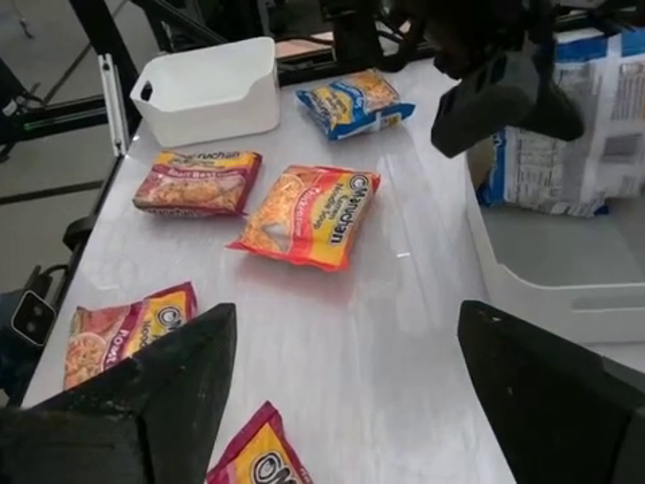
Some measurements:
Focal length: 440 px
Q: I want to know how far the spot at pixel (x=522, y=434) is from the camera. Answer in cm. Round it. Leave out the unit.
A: 8
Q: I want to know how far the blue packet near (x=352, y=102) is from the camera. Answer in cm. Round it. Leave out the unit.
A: 56
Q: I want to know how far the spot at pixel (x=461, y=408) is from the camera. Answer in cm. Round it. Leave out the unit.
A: 31
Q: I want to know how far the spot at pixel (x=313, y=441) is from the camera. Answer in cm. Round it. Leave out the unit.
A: 31
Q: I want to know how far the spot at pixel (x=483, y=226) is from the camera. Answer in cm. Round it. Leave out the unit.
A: 36
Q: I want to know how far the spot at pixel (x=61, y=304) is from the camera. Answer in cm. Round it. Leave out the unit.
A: 43
